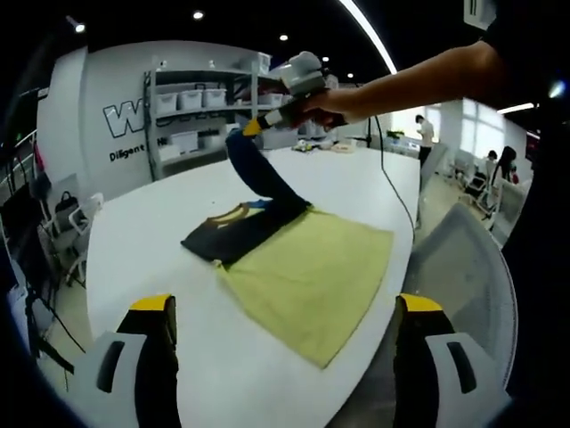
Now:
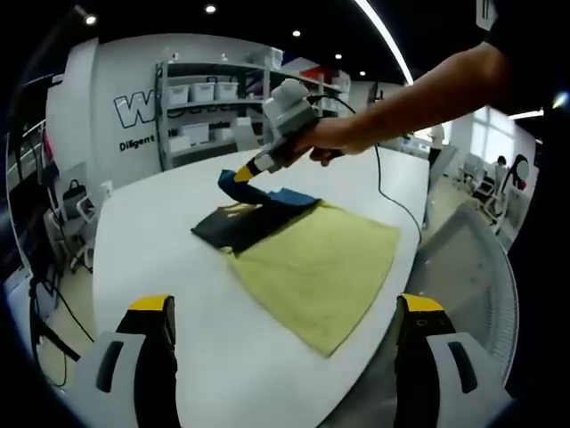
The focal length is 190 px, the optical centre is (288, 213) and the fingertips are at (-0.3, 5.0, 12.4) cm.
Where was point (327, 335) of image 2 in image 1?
[322, 346]
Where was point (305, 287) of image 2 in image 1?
[298, 297]
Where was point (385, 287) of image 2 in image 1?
[380, 293]
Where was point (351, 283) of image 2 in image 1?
[345, 291]
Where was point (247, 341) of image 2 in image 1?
[241, 356]
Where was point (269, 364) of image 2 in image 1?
[264, 377]
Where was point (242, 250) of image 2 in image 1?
[233, 262]
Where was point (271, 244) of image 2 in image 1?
[262, 255]
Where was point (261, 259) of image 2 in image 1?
[252, 270]
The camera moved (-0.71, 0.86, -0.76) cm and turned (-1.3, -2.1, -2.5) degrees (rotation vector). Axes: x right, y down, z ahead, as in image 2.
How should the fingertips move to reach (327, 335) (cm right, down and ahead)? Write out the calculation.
In image 1: (322, 346)
Lens distortion: too large to triangulate
Depth ≈ 21.0 cm
Right of the camera ≈ 5.2 cm
Down from the camera ≈ 16.2 cm
Offset = (right, down, depth) - fingertips = (5.2, 16.2, 21.0) - (-0.3, 5.0, 12.4) = (5.5, 11.2, 8.6) cm
Would closing now pinch that exact spot? no
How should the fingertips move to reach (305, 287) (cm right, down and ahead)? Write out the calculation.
In image 1: (298, 297)
Lens distortion: small
Corrected for the turn = (298, 297) rotated by (1.3, 2.1, 2.5) degrees = (301, 293)
Shift in y = 293 - 287 = 6 px, too small to triangulate
Depth ≈ 28.8 cm
Right of the camera ≈ 2.6 cm
Down from the camera ≈ 11.9 cm
Offset = (right, down, depth) - fingertips = (2.6, 11.9, 28.8) - (-0.3, 5.0, 12.4) = (2.9, 6.9, 16.4) cm
Would closing now pinch that exact spot? no
